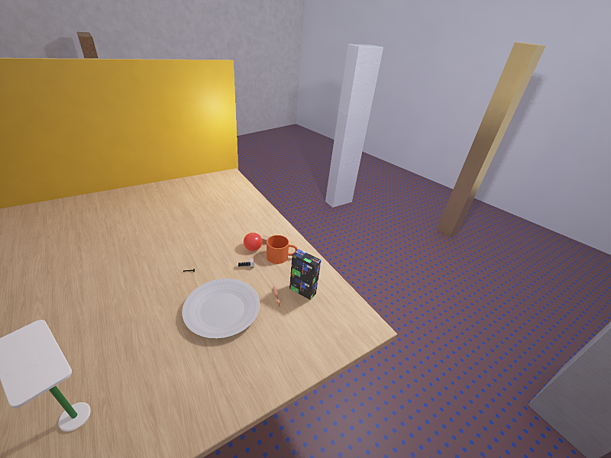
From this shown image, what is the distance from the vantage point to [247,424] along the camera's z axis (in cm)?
73.5

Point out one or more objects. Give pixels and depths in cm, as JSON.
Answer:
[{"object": "mug", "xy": [278, 253], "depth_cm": 116.8}, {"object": "plate", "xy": [221, 308], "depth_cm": 99.7}, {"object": "box", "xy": [305, 274], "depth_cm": 101.5}]

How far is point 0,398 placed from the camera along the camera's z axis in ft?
2.410

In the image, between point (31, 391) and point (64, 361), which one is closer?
point (31, 391)

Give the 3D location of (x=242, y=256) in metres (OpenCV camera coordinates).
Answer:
(-0.250, 0.110, 1.214)

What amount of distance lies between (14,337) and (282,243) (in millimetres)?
813

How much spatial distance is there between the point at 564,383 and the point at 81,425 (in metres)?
1.795

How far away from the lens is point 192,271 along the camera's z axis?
3.696 feet

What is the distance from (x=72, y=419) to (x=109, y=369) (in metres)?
0.128

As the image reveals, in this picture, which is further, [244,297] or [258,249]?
[258,249]

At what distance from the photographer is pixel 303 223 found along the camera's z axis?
2.641 metres

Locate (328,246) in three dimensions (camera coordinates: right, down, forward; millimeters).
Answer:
(184, 135, 2415)

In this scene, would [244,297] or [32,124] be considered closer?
[244,297]

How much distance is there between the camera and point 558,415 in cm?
140.9

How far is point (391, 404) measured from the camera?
1.472 meters

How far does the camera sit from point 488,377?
1628 mm

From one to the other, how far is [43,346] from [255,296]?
55.3 cm

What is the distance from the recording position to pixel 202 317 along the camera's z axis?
3.165ft
